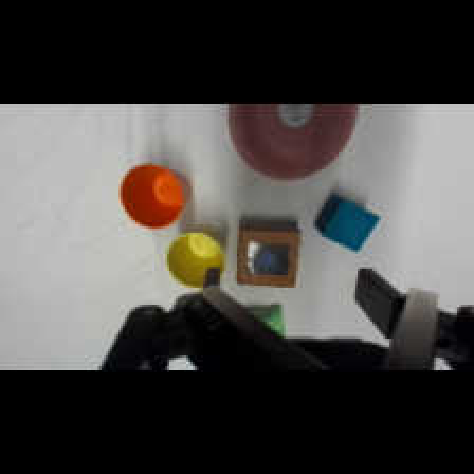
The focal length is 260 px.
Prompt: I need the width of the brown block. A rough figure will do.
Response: It measures about 86mm.

